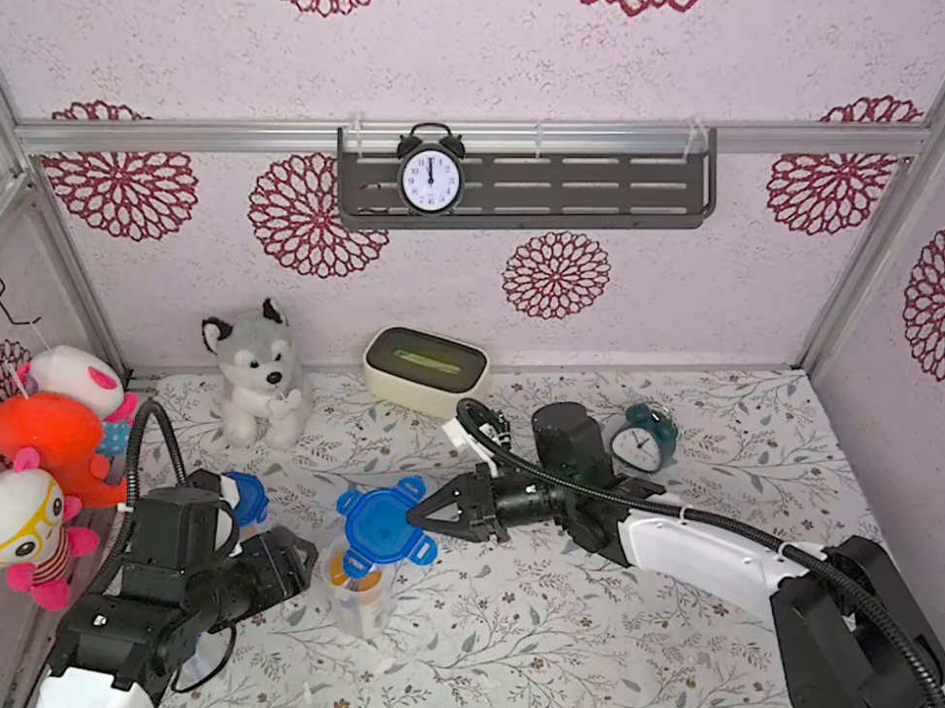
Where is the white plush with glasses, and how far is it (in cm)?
(17, 520), 81.2 cm
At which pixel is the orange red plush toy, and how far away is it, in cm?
(60, 429), 90.7 cm
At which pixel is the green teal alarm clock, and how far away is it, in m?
(643, 441), 1.075 m
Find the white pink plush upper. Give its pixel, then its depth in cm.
(55, 368), 95.7 cm
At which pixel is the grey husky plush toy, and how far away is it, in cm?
(260, 359), 100.7 cm
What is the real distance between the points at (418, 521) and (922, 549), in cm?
73.7
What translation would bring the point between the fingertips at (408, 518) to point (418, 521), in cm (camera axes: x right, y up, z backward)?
1.2, -0.3, 1.2
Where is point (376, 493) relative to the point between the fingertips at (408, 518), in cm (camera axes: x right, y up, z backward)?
-3.5, 2.6, -0.9
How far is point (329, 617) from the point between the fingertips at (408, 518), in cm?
22.9
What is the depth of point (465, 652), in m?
0.927
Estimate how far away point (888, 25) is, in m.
0.865
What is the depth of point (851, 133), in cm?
95.9
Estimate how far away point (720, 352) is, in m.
1.271
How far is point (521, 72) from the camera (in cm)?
90.4
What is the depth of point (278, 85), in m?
0.912
